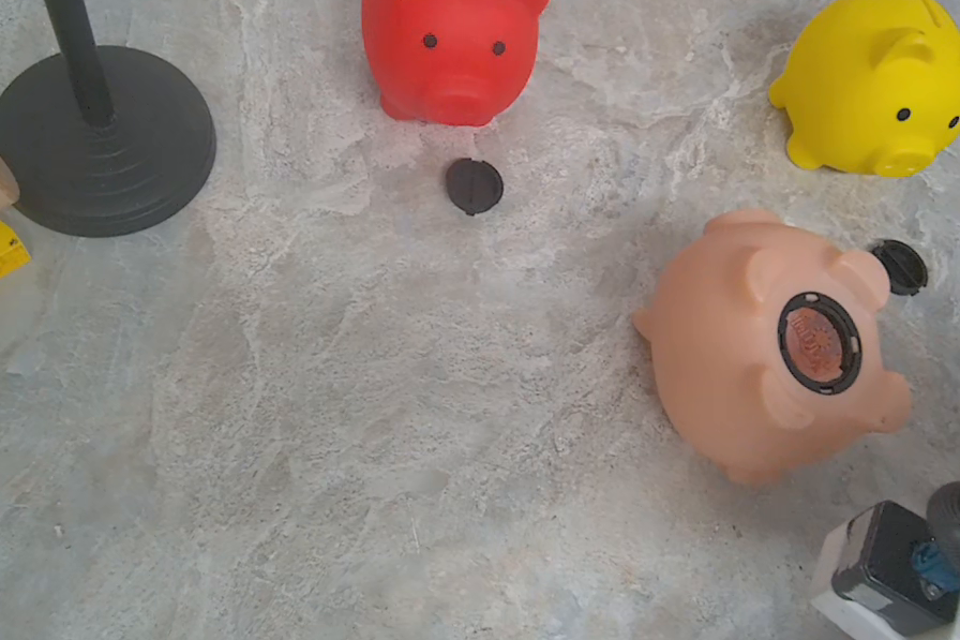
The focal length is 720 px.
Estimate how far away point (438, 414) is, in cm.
35.7
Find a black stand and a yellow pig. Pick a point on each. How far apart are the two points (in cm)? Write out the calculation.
Black stand: at (101, 122), depth ≈ 36.9 cm
Yellow pig: at (879, 83), depth ≈ 42.9 cm
Difference in the image plane ≈ 43.6 cm
Depth difference = 42.9 - 36.9 = 6.0 cm
Total distance = √(difference in the image plane² + depth difference²) = √(43.6² + 6.0²) = 44.0 cm
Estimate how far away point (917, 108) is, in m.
0.428
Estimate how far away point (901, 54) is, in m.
0.418
